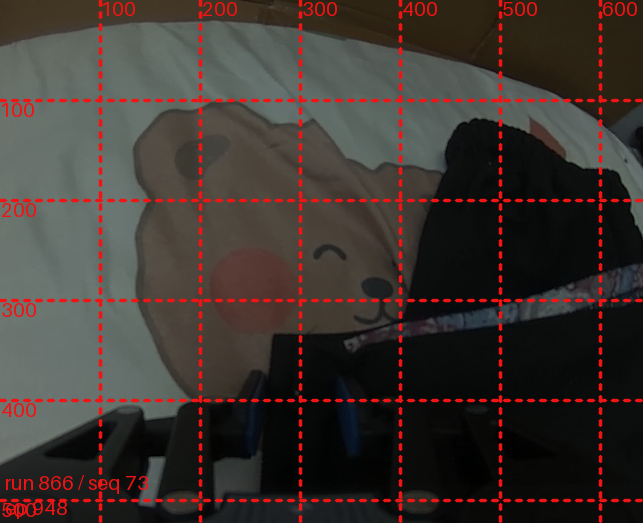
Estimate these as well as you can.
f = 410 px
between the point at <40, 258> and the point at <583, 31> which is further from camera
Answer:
The point at <583, 31>.
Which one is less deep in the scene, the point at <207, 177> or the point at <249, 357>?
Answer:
The point at <249, 357>.
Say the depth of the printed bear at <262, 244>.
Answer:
About 0.165 m.
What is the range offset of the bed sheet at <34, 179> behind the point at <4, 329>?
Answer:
About 0.030 m.
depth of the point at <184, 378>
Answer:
About 0.133 m.
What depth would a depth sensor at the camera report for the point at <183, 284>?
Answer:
About 0.148 m.
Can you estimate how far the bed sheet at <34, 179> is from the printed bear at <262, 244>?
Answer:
About 0.114 m.
